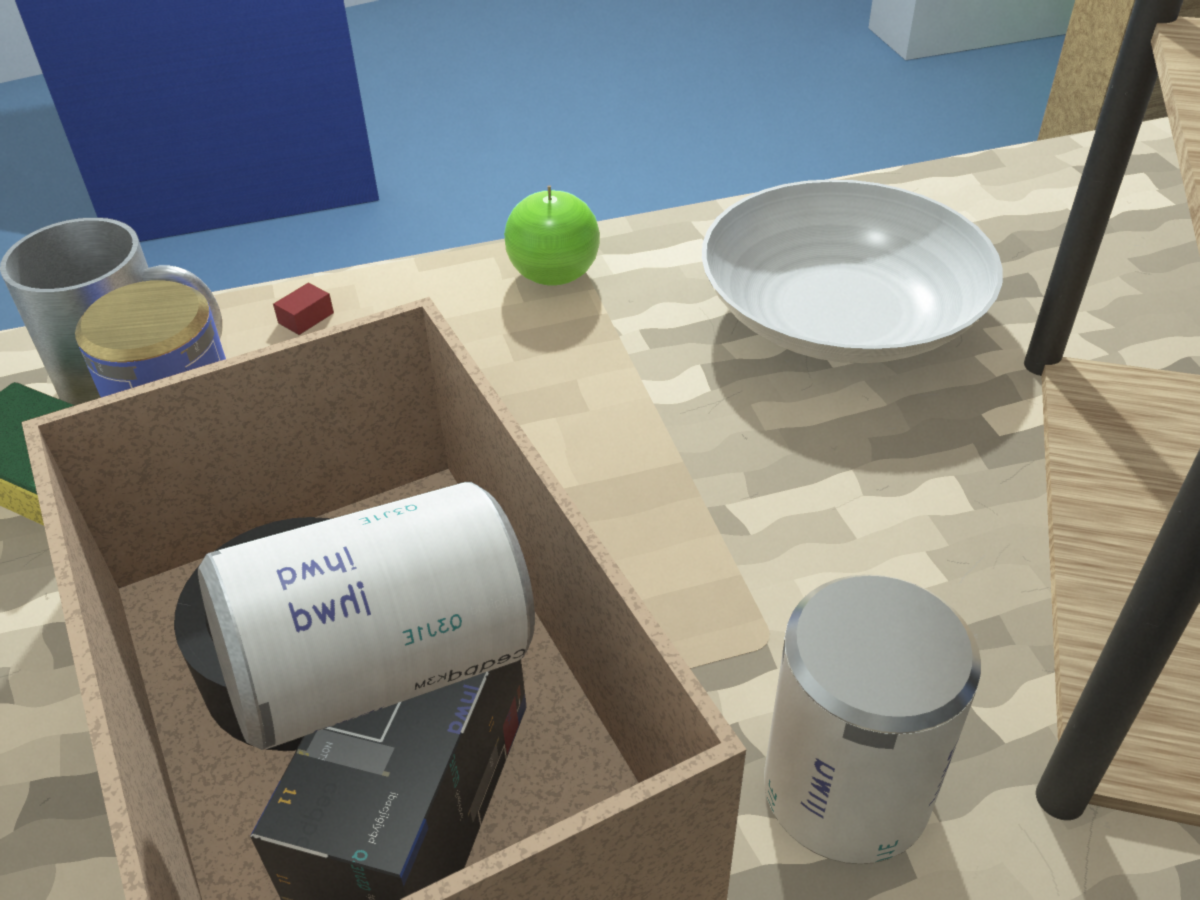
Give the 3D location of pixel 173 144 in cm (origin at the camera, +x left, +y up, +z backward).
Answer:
(79.3, 56.8, -209.2)

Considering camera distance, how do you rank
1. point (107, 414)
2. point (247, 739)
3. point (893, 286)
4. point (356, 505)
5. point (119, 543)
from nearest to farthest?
1. point (247, 739)
2. point (107, 414)
3. point (119, 543)
4. point (356, 505)
5. point (893, 286)

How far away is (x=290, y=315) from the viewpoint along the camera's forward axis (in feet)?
2.447

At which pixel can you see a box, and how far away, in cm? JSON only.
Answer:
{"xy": [391, 793], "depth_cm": 42.2}

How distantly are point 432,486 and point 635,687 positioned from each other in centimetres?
22.9

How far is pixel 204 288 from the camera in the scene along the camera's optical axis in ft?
2.202

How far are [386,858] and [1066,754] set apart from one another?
0.917 feet

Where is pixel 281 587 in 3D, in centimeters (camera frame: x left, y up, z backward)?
(11.0, -4.8, -38.9)

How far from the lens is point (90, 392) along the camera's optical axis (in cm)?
67.5

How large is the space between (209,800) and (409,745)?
130mm

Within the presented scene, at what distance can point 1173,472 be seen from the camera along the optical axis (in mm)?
633

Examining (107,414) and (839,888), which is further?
(107,414)

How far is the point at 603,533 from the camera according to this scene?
62.1 centimetres

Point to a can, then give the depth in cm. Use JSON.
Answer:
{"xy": [867, 715], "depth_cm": 40.8}

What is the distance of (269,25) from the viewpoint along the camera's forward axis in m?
2.001

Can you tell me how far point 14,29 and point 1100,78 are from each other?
241.1 centimetres

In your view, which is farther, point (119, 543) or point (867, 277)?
point (867, 277)

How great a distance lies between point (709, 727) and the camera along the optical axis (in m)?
0.395

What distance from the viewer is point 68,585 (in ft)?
1.462
